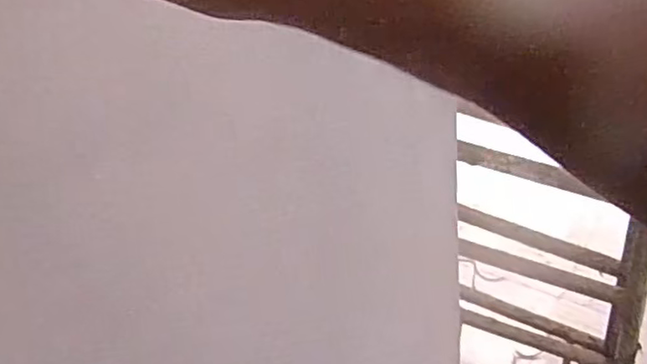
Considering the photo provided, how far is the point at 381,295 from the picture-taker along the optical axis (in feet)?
2.910

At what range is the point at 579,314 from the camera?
7.058 ft

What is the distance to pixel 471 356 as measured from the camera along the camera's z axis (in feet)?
6.516

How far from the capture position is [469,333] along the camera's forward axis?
6.546 ft

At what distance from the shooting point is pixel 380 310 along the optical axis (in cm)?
88.6

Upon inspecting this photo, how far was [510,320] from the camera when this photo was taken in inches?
66.47

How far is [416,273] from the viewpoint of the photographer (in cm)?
93.1

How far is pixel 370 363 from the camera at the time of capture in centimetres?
89.1
